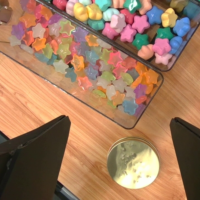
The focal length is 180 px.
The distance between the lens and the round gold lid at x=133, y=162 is 0.28 m.
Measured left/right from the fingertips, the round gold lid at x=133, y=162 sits 0.02 m right.
